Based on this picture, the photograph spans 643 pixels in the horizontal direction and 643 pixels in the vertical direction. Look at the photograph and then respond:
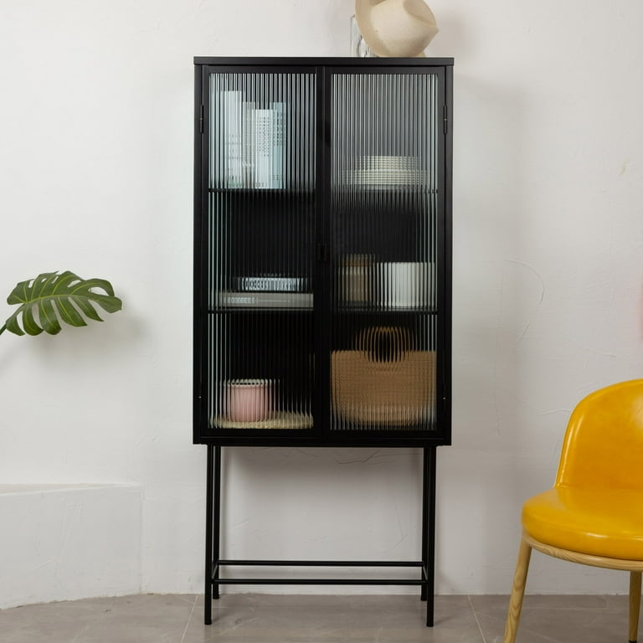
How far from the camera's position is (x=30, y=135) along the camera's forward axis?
8.45ft

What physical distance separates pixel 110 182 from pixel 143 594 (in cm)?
151

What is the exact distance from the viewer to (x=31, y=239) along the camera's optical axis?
259 centimetres

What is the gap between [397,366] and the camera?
2283mm

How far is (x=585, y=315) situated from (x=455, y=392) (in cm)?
56

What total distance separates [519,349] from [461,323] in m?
0.23

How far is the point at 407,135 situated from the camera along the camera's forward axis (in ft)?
7.43

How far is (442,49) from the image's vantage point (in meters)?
2.58

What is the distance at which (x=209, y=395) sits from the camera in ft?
7.50

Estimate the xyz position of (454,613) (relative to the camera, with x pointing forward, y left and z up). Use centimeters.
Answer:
(247, -46, -101)

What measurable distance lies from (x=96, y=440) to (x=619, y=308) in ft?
6.49

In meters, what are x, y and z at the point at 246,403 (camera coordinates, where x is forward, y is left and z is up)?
(2.29, 0.24, -0.26)

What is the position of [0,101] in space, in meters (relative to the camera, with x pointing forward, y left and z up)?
(2.57, 1.15, 0.79)

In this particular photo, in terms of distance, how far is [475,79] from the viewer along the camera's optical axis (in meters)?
2.59

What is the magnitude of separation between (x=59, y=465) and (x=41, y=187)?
3.32 ft

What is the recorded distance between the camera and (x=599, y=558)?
5.75 feet

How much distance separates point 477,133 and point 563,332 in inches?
31.2

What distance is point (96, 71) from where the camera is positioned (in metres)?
2.57
